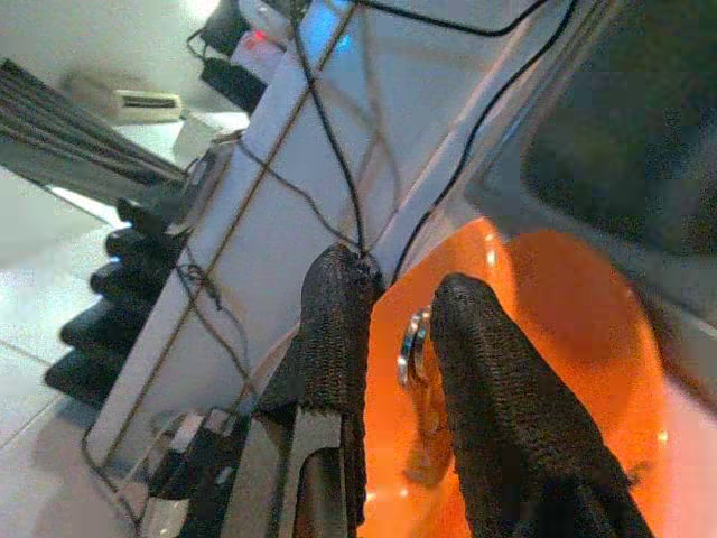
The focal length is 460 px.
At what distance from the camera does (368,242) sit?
1.846ft

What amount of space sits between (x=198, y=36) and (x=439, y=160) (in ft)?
1.09

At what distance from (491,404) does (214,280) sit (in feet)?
1.82

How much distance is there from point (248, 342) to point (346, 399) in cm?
57.7

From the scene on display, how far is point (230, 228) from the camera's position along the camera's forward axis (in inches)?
21.73

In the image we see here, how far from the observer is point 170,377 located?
64.7 cm

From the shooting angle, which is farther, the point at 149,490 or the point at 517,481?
the point at 149,490

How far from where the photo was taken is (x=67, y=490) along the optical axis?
0.65m

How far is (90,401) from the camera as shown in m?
0.70

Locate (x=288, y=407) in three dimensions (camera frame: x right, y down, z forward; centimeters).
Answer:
(-1.0, 2.0, 6.5)

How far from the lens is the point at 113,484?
690mm

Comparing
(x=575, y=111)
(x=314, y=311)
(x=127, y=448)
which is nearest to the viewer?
(x=314, y=311)

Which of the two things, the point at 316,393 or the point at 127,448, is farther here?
the point at 127,448

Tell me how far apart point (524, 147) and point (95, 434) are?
713mm

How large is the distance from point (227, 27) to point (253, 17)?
52 millimetres

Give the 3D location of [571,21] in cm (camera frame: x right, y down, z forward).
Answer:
(21.7, -25.6, 46.0)

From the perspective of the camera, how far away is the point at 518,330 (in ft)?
0.25

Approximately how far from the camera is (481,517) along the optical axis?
0.07 m

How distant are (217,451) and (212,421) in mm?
41

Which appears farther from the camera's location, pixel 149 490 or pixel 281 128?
pixel 149 490

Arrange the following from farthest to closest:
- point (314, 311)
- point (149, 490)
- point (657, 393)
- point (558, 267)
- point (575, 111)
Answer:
point (149, 490) → point (575, 111) → point (558, 267) → point (657, 393) → point (314, 311)

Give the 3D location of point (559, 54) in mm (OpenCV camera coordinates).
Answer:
(197, -215, 444)

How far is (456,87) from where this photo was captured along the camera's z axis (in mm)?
507
